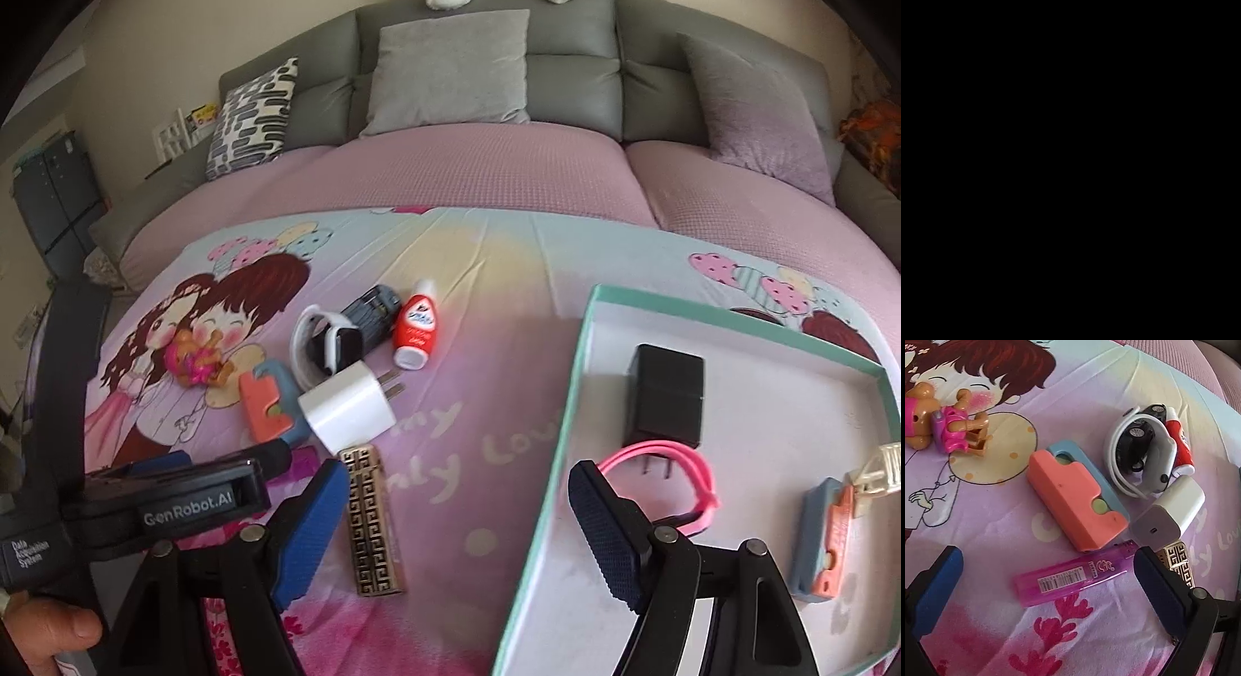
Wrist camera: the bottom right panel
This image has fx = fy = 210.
The orange-and-blue block located at [1078, 502] — how wide is it in reality?
=> 41 mm
Which is nearer to the camera, would you say: the white smartwatch located at [1162, 460] or the red bottle located at [1182, 448]?
=> the white smartwatch
Next: overall length of the orange-and-blue block located at [1078, 502].
=> 67 mm
What's the distance to the pink doll located at [937, 424] from the camera position?
=> 117 mm
